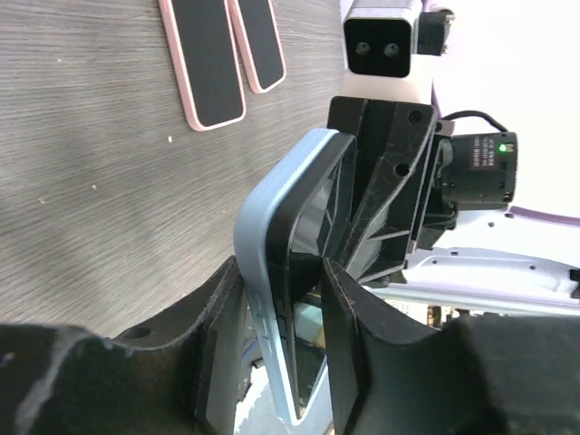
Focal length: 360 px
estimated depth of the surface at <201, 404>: 71 mm
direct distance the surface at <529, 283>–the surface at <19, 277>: 498 mm
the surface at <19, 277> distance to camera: 196 mm
